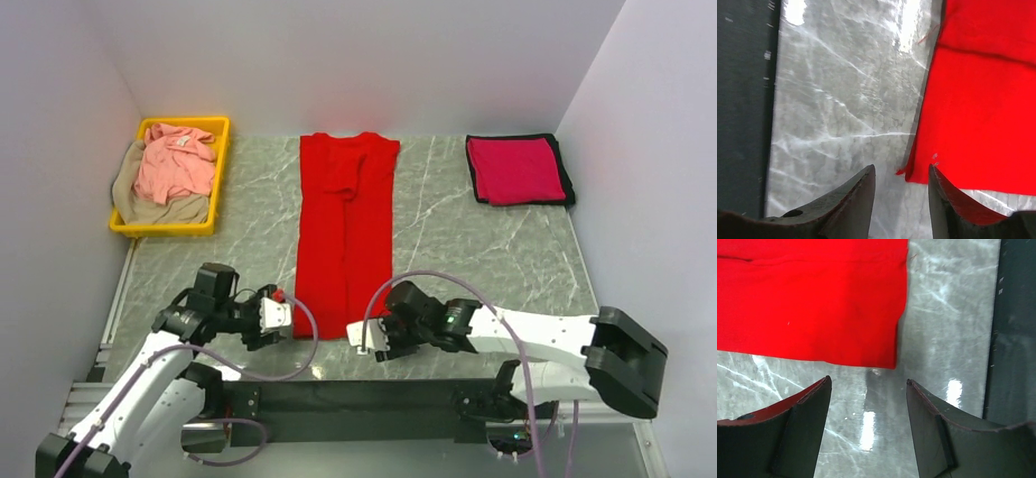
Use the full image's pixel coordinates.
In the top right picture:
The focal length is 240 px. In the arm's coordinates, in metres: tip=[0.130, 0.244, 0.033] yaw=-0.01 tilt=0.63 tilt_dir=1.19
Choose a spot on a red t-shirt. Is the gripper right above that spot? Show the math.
Red t-shirt: pixel (1012, 120)
Where the gripper would land: (893, 157)
Error right in the picture: about 0.097 m
Error up in the picture: about 0.023 m
Picture right, in the arm's axes = (cos(yaw), sin(yaw)) = (cos(-0.01), sin(-0.01)) = (1.000, -0.010)
Picture up, in the arm's axes = (-sin(yaw), cos(yaw)) = (0.010, 1.000)
Move = error right * picture right + error up * picture up = 0.097 * (1.000, -0.010) + 0.023 * (0.010, 1.000) = (0.097, 0.022) m
Goal = tip + move = (0.130, 0.244) + (0.097, 0.022) = (0.227, 0.266) m
Length of the move = sqrt(0.097^2 + 0.022^2) = 0.099 m
Lined up (within 0.02 m)? 0.099 >= 0.02, so no
